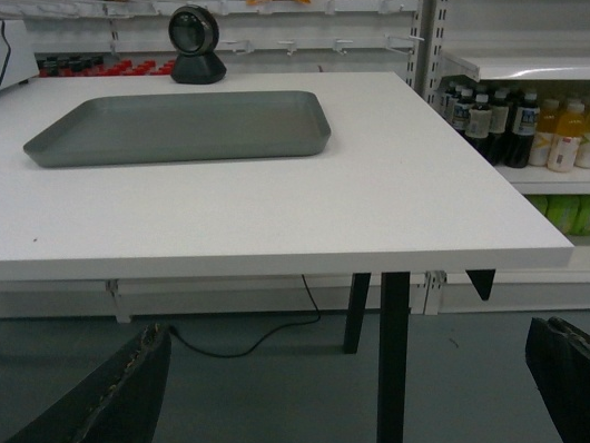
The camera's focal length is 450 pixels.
Could you estimate how far the spot at pixel (570, 338) is from the camera? Give it in mm. A rough figure will do. Digits only.
Answer: 87
Which has the larger distance to the camera, the spot at pixel (553, 170) or the spot at pixel (195, 88)?
Answer: spot at pixel (553, 170)
Checking: how far is the spot at pixel (322, 330) from my camera right now? Give it in mm. A rough figure will do. Digits only.
Answer: 1347
What's the distance to the spot at pixel (88, 175) from the camera position? Give it in mm. A rough figure will do. Digits only.
Answer: 491
Which is more close to camera, the spot at pixel (145, 13) or the spot at pixel (52, 268)?
Answer: spot at pixel (52, 268)
Estimate the real-world distance between the spot at pixel (88, 175) and the spot at pixel (322, 330). Give it in mm. A rough figure will do. Digits only.
Answer: 985
Distance of the spot at pixel (553, 170) relative to the spot at pixel (52, 268)? Give it in mm. A rough figure will do. Digits only.
Answer: 1327
